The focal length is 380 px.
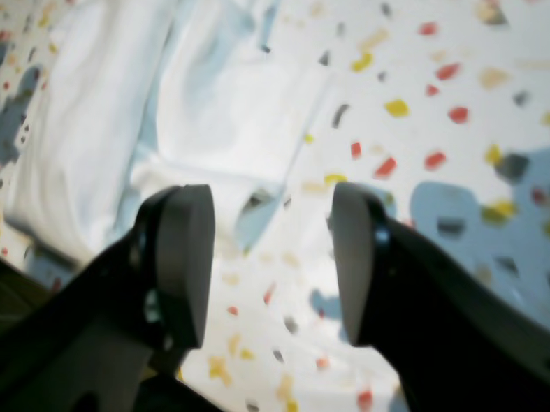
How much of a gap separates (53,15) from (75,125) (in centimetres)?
15.1

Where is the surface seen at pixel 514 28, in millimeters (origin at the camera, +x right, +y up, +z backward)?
(114, 84, -186)

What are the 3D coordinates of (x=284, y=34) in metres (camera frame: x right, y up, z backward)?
(0.005, 0.104, -0.237)

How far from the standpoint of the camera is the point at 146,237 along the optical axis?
83 mm

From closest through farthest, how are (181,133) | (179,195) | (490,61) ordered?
(179,195) → (490,61) → (181,133)

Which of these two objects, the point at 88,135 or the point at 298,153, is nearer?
the point at 298,153

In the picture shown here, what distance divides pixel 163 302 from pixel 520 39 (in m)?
0.199

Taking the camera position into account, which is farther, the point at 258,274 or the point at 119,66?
the point at 119,66

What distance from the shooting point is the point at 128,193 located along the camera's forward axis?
265 millimetres

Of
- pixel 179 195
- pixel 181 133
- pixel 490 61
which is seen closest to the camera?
pixel 179 195

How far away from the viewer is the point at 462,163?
0.187m

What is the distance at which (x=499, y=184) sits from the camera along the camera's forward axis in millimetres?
180

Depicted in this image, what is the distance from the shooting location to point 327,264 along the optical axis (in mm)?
209

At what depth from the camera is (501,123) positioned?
0.603 feet

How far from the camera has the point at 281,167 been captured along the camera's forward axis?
21.8cm

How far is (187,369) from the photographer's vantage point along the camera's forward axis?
233 mm

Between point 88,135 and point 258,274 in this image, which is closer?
point 258,274

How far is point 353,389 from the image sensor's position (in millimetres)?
193

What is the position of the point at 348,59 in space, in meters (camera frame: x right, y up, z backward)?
(0.041, 0.082, -0.217)

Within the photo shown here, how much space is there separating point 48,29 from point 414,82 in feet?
1.127

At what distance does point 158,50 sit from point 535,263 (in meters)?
0.266

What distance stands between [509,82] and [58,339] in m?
0.207
